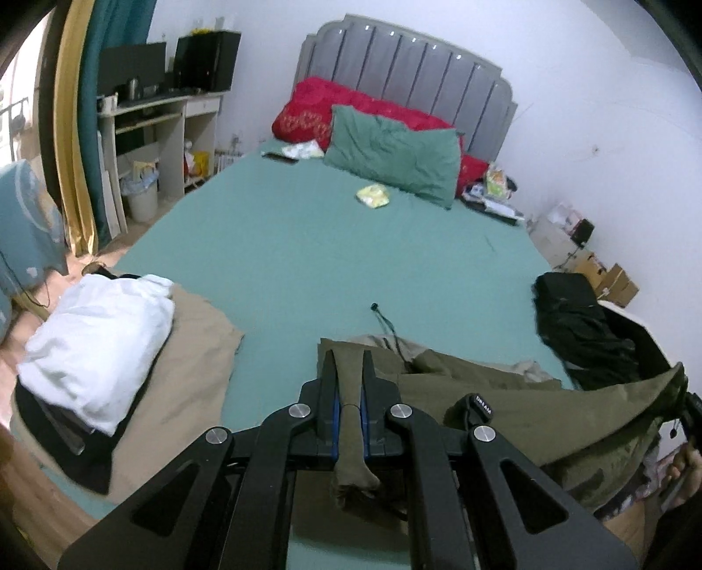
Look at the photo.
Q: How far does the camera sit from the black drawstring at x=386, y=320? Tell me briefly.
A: 53.2 cm, roughly.
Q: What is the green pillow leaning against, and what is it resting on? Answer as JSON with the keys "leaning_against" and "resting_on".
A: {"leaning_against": "red pillows", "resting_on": "bed"}
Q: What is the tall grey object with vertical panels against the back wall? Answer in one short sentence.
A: It is the headboard of the bed.
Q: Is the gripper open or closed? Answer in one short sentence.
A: The gripper is nearly closed, with olive cloth between its jaws.
